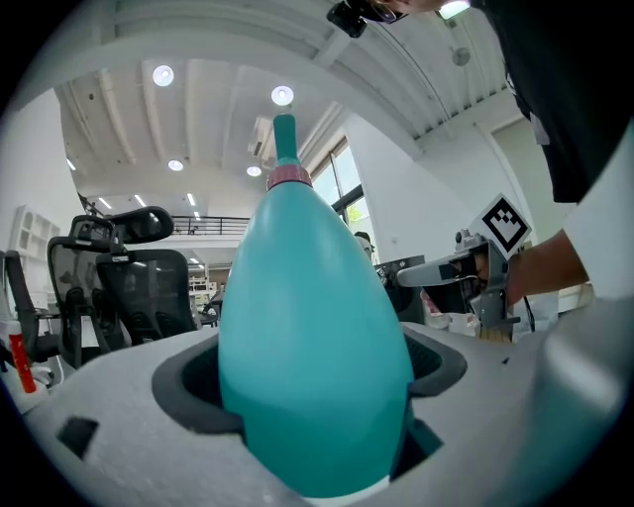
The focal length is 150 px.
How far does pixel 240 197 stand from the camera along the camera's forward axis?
217.61 inches

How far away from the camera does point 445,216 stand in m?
1.715

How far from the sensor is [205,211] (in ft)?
16.838

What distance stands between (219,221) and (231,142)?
9.619 ft

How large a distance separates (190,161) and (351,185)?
232.03 inches

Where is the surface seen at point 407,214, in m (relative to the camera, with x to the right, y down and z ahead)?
(1.478, -0.646, 2.202)

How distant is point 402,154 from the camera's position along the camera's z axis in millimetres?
2085

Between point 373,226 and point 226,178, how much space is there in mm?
5889

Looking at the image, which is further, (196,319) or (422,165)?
(422,165)

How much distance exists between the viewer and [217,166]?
4.827 m

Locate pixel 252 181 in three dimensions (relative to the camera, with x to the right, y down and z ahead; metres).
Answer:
(-2.799, -3.083, 5.739)

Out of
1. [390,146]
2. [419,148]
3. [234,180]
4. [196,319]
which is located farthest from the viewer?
[234,180]

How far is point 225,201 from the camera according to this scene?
5.196 metres

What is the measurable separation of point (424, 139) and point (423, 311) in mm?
2533

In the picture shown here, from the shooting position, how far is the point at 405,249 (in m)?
2.277

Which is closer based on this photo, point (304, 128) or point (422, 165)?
point (422, 165)

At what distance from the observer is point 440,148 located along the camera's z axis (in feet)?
5.116
